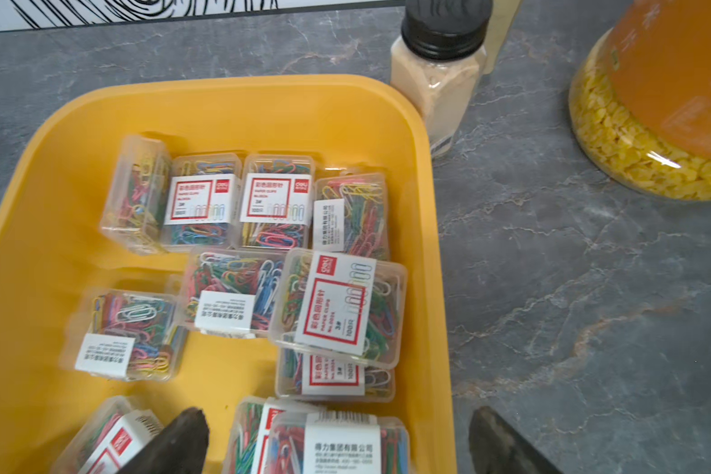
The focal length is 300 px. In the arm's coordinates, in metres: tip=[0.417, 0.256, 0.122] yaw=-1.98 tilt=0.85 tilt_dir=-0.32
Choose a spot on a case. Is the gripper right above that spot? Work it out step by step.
Case: pixel (336, 463)
Spot straight below the gripper: (352, 404)
Error right in the picture ≈ -0.006 m
Error up in the picture ≈ -0.022 m
Picture right, in the arm's axes = (cos(yaw), sin(yaw)) = (cos(-1.98), sin(-1.98)) = (-0.398, -0.917)
Picture up, in the arm's axes = (-sin(yaw), cos(yaw)) = (0.917, -0.398)
Move = error right * picture right + error up * picture up = -0.006 * (-0.398, -0.917) + (-0.022) * (0.917, -0.398) = (-0.018, 0.014) m
Goal = tip + move = (0.417, 0.256) + (-0.018, 0.014) = (0.399, 0.270) m
Distance to move = sqrt((-0.018)^2 + 0.014^2) = 0.023 m
Lined up (within 0.02 m)? 0.023 >= 0.02, so no
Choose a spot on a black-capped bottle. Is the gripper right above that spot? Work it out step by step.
Black-capped bottle: pixel (438, 65)
Spot straight below the gripper: (352, 404)
Error right in the picture ≈ 0.049 m
Error up in the picture ≈ 0.153 m
Picture right, in the arm's axes = (cos(yaw), sin(yaw)) = (cos(-1.98), sin(-1.98)) = (-0.398, -0.917)
Picture up, in the arm's axes = (-sin(yaw), cos(yaw)) = (0.917, -0.398)
Move = error right * picture right + error up * picture up = 0.049 * (-0.398, -0.917) + 0.153 * (0.917, -0.398) = (0.121, -0.106) m
Goal = tip + move = (0.417, 0.256) + (0.121, -0.106) = (0.538, 0.150) m
Distance to move = sqrt(0.121^2 + (-0.106)^2) = 0.161 m
Lined up (within 0.02 m)? 0.161 >= 0.02, so no
